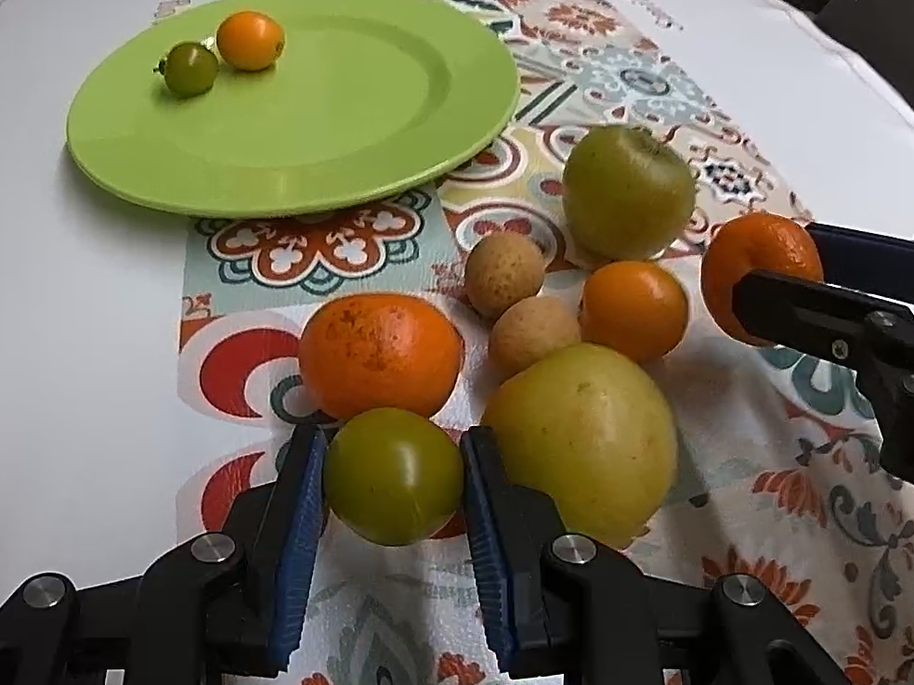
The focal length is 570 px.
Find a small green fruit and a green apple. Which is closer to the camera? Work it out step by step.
Small green fruit: pixel (395, 475), depth ≈ 10.6 cm
Green apple: pixel (627, 192), depth ≈ 17.4 cm
Comparison: 10.6 < 17.4
Closer to the camera: small green fruit
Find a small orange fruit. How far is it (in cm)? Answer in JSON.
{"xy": [251, 39], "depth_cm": 26.1}
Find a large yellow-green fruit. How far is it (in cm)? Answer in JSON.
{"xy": [581, 443], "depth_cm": 11.2}
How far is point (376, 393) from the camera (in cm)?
13.4
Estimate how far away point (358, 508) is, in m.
0.106
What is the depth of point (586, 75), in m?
0.297
